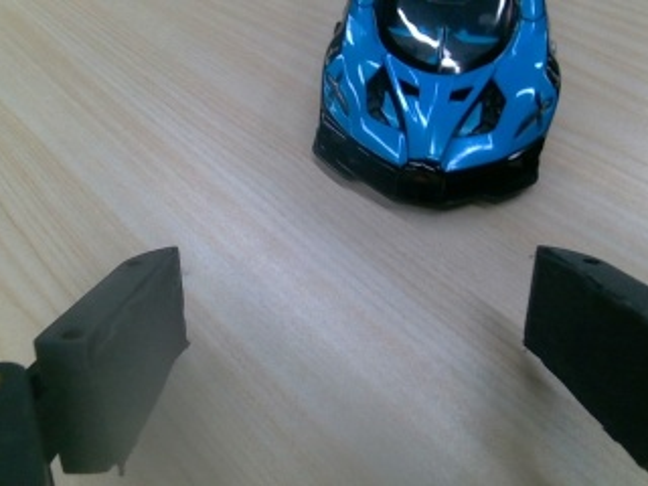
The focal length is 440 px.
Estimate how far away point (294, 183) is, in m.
0.137
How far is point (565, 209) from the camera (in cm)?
12.8
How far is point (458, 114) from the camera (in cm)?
12.3
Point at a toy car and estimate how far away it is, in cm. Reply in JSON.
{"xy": [442, 69], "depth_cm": 12.7}
